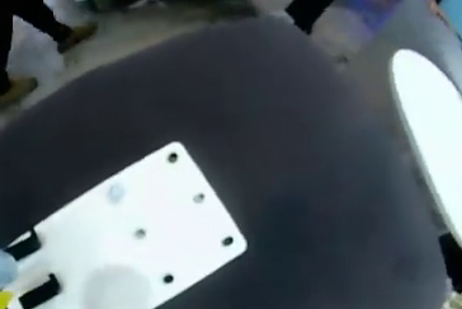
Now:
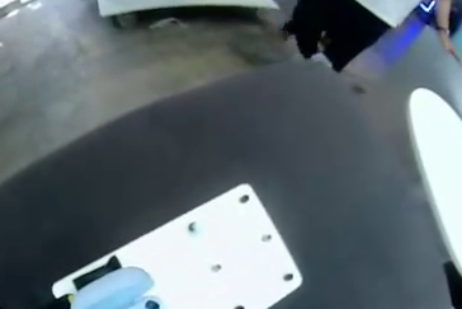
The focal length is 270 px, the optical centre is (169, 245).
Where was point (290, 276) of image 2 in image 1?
[229, 240]
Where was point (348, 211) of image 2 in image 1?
[307, 168]
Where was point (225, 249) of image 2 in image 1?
[152, 213]
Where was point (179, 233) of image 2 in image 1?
[101, 198]
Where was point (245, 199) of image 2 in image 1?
[173, 157]
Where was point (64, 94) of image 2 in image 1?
[41, 81]
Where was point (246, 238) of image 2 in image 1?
[177, 199]
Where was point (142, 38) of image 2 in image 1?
[119, 20]
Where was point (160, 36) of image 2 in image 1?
[138, 16]
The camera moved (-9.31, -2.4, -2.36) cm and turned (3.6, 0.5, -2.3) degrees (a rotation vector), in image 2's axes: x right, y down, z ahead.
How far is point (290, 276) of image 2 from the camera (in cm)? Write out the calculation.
Match in image 1: (229, 240)
Lens distortion: too large to triangulate
Estimated depth ≈ 33.3 cm
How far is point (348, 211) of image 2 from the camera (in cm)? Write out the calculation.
Match in image 1: (307, 168)
Lens distortion: too large to triangulate
Estimated depth ≈ 36.1 cm
